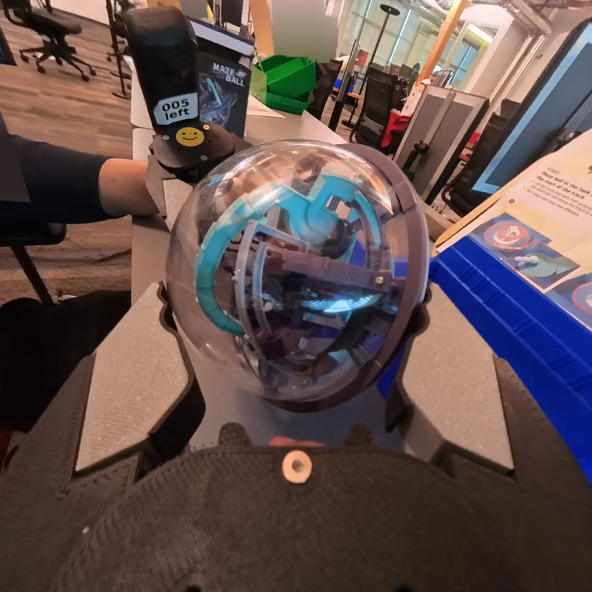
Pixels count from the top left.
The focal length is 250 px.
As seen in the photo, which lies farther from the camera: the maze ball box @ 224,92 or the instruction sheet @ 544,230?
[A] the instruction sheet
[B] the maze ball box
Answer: B
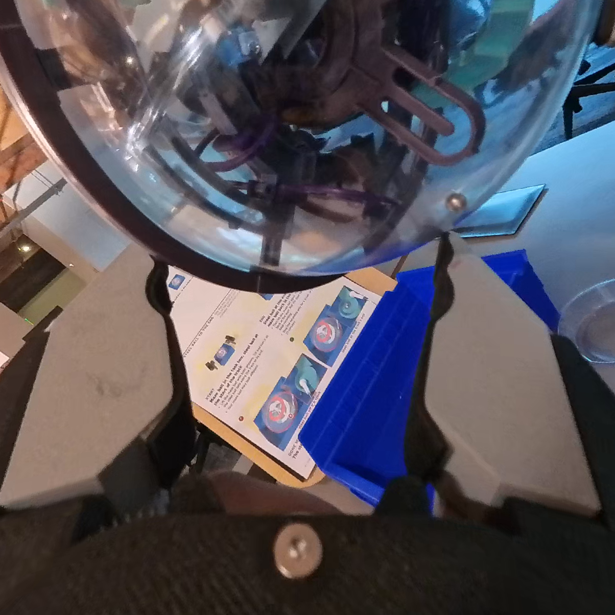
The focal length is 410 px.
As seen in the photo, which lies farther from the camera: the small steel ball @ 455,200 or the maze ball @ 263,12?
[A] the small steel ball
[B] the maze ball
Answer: A
